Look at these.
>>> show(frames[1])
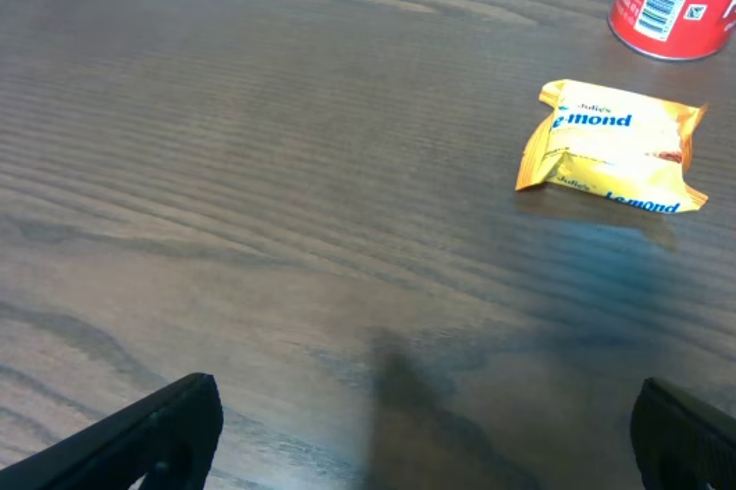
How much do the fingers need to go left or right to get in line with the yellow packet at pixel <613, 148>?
8.1 cm right to line up with the yellow packet at pixel <613, 148>.
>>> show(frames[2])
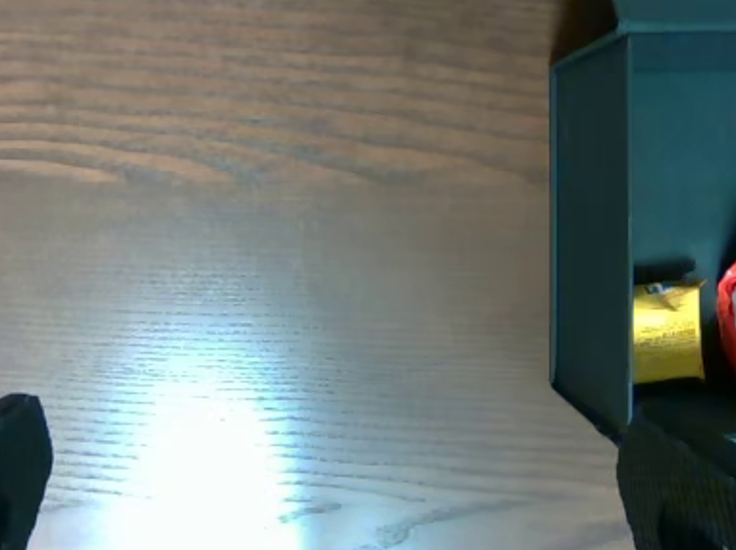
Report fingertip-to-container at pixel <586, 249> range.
The container at pixel <586, 249> is 25.1 cm away.
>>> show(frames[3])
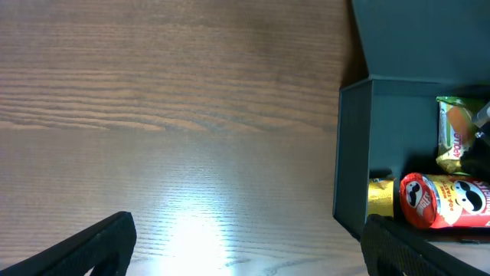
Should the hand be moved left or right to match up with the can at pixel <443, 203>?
Right, I think.
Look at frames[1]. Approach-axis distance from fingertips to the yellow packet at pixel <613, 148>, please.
It's 11.7 cm.
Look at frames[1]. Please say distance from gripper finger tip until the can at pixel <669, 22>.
That's about 23.2 cm.
